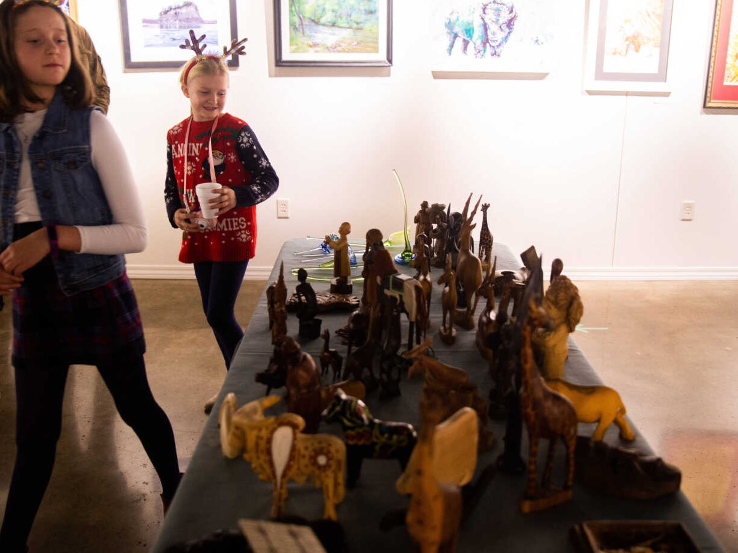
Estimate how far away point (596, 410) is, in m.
1.063
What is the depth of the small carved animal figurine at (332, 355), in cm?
136.7
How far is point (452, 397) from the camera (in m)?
1.155
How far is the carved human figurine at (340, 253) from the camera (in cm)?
200.4
